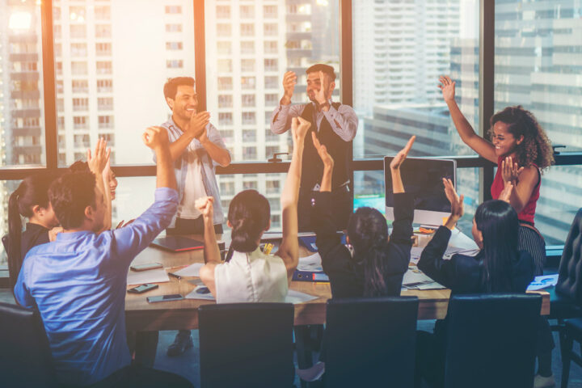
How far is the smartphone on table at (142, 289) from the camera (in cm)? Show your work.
Opposite edges: (128, 292), (157, 284)
Real span ≈ 13.4 cm
Span in pixels = √((157 - 128)² + (292 - 284)²) = 30 px
Focal length ≈ 630 px
Depth = focal length × real span / span in pixels = 630 × 13.4 / 30 = 281.4 cm
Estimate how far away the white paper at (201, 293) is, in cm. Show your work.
Opposite edges: (184, 297), (214, 299)
Real span ≈ 12.9 cm
Span in pixels = √((214 - 184)² + (299 - 297)²) = 30 px
Depth = focal length × real span / span in pixels = 630 × 12.9 / 30 = 270.9 cm
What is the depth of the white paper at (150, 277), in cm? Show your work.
Opposite edges: (126, 278), (168, 275)
Real span ≈ 20.0 cm
Span in pixels = √((168 - 126)² + (278 - 275)²) = 42 px
Depth = focal length × real span / span in pixels = 630 × 20.0 / 42 = 300.0 cm
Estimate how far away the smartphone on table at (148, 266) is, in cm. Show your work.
Opposite edges: (130, 269), (162, 265)
Real span ≈ 16.6 cm
Span in pixels = √((162 - 130)² + (269 - 265)²) = 32 px
Depth = focal length × real span / span in pixels = 630 × 16.6 / 32 = 326.8 cm
